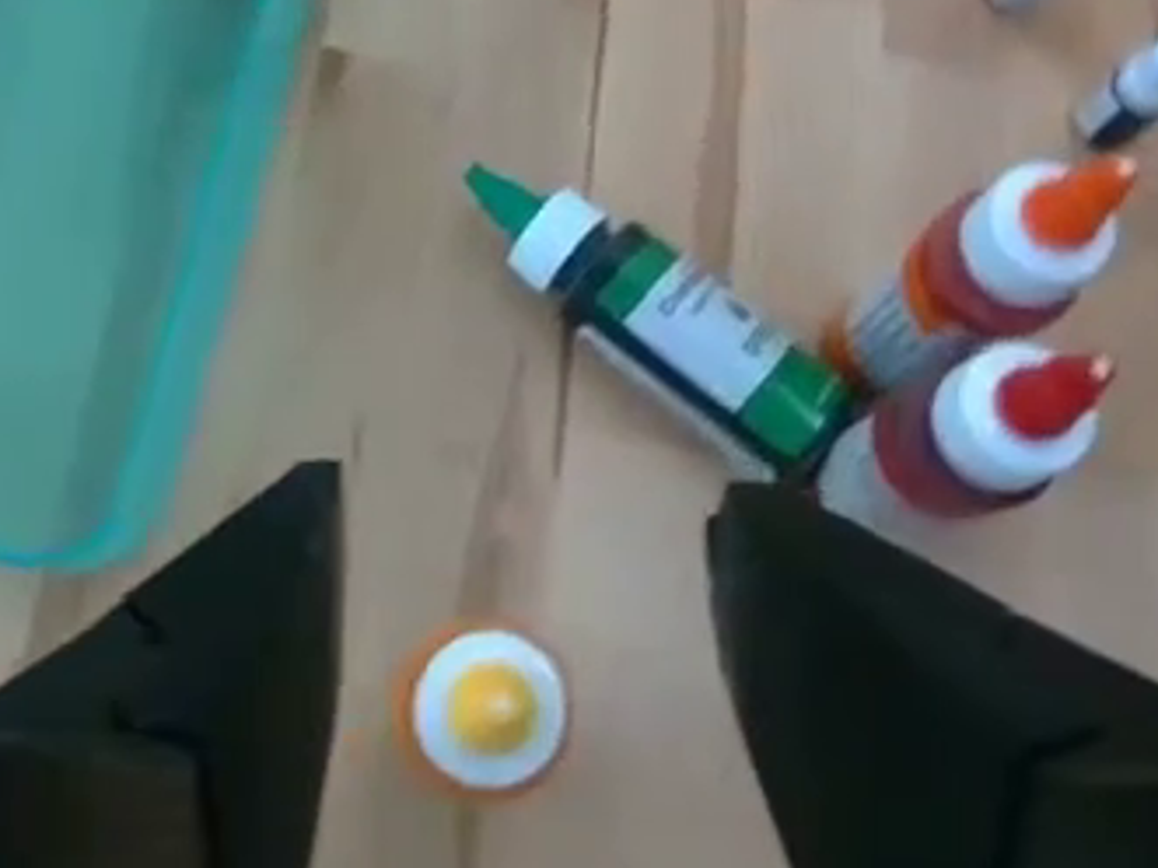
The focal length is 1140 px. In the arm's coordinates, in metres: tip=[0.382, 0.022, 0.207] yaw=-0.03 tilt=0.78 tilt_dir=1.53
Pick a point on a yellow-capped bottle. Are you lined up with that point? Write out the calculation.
Yellow-capped bottle: pixel (488, 712)
Spot straight below the gripper: (488, 662)
Offset right in the image ≈ -0.001 m
Offset up in the image ≈ -0.009 m
Image right, in the arm's axes = (cos(yaw), sin(yaw)) = (cos(-0.03), sin(-0.03)) = (1.000, -0.030)
Image up, in the arm's axes = (-sin(yaw), cos(yaw)) = (0.030, 1.000)
Move = offset right × image right + offset up × image up = -0.001 × (1.000, -0.030) + (-0.009) × (0.030, 1.000) = (-0.001, -0.009) m
Goal = tip + move = (0.382, 0.022) + (-0.001, -0.009) = (0.381, 0.013) m
Distance to move = √((-0.001)² + (-0.009)²) = 0.009 m
Lined up (within 0.02 m)? 0.009 < 0.02, so yes
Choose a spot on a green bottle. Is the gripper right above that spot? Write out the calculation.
Green bottle: pixel (669, 327)
Spot straight below the gripper: (488, 662)
Offset right in the image ≈ 0.050 m
Offset up in the image ≈ 0.091 m
Image right, in the arm's axes = (cos(yaw), sin(yaw)) = (cos(-0.03), sin(-0.03)) = (1.000, -0.030)
Image up, in the arm's axes = (-sin(yaw), cos(yaw)) = (0.030, 1.000)
Move = offset right × image right + offset up × image up = 0.050 × (1.000, -0.030) + 0.091 × (0.030, 1.000) = (0.053, 0.089) m
Goal = tip + move = (0.382, 0.022) + (0.053, 0.089) = (0.435, 0.111) m
Distance to move = √(0.053² + 0.089²) = 0.104 m
Lined up (within 0.02 m)? 0.104 ≥ 0.02, so no
